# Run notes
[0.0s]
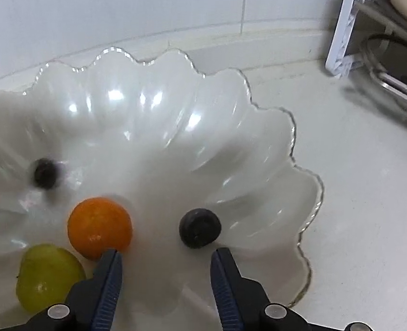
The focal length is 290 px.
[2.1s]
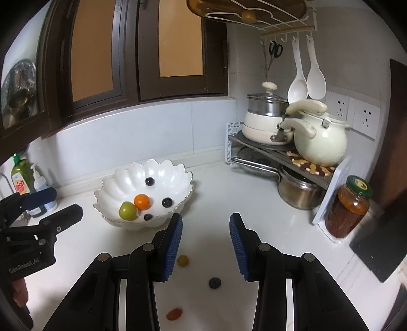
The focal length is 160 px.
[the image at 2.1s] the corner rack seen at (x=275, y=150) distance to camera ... 412 millimeters
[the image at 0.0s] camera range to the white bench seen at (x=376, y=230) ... 231 millimeters
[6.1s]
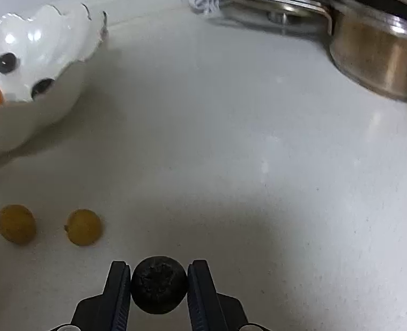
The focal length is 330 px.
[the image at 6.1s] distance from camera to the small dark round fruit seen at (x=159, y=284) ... 109 millimeters
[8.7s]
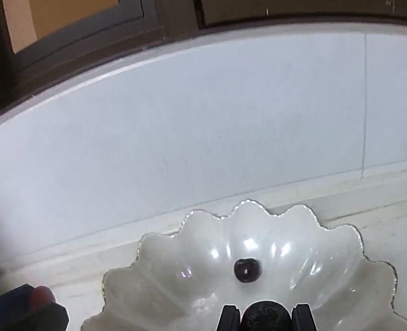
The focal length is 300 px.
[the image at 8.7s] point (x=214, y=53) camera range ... 290 millimeters
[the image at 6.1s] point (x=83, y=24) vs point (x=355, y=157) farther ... Point (x=83, y=24)
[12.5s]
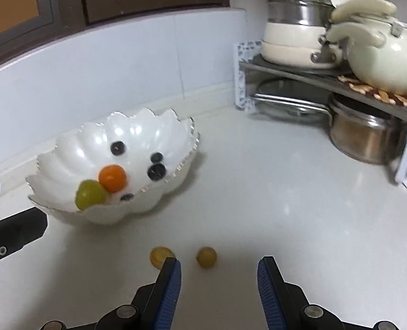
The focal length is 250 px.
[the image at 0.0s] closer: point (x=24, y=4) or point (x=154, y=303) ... Point (x=154, y=303)
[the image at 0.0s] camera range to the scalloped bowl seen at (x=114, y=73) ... 261 millimeters
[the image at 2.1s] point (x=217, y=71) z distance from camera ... 530 millimeters
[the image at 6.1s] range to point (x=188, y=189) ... 230 millimeters
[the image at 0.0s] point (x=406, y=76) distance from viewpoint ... 349 millimeters
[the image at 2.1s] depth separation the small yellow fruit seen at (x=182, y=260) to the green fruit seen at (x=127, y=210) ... 76 millimeters
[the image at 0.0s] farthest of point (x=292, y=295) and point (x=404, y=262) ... Point (x=404, y=262)
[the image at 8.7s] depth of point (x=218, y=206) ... 372 millimeters
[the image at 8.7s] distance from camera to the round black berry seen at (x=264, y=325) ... 98 millimeters
